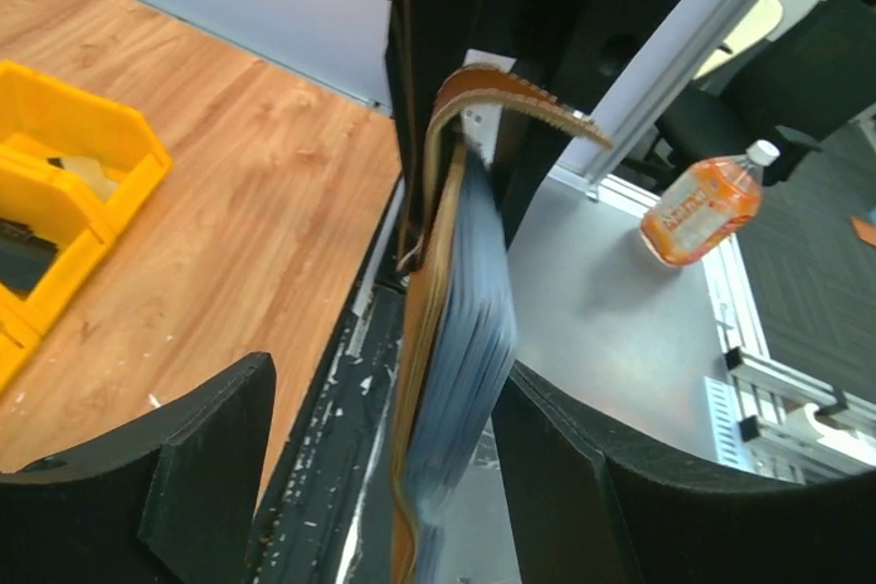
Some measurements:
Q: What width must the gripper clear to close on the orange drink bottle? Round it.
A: 11 cm.
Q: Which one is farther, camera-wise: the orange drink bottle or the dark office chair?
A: The dark office chair.
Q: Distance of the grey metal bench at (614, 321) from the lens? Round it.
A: 72 cm.
